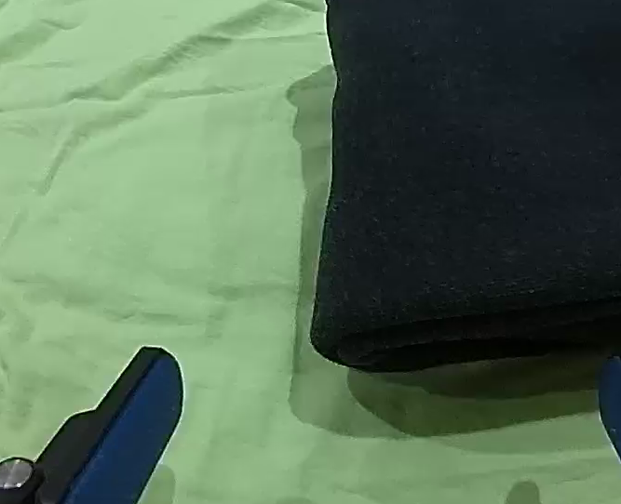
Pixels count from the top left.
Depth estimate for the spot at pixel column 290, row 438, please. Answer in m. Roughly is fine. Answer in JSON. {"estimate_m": 0.15}
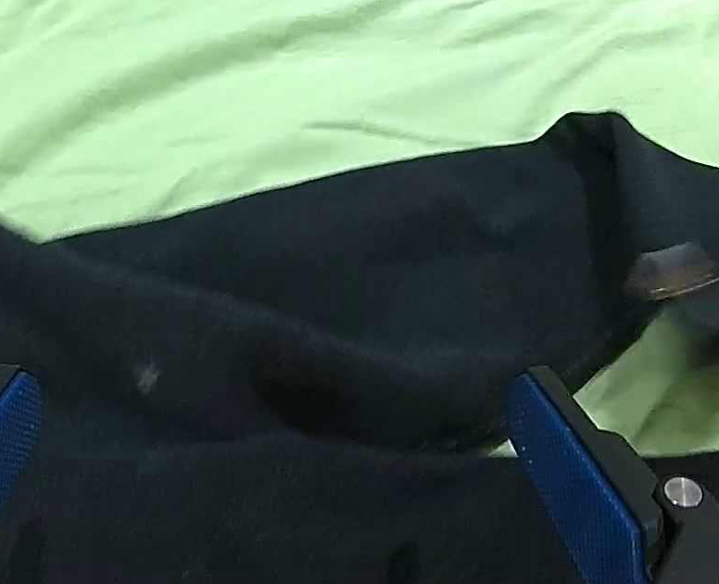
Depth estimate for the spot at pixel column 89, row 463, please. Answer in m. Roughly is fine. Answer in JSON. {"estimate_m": 0.17}
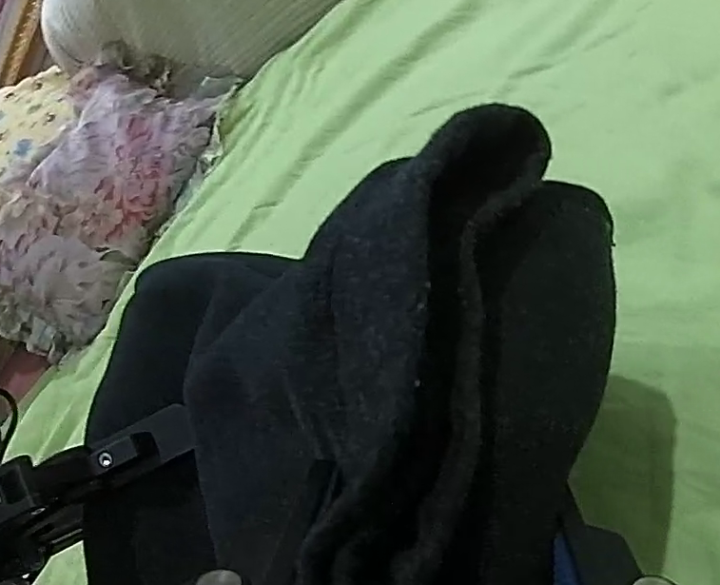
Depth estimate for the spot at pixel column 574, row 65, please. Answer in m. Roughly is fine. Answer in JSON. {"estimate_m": 0.31}
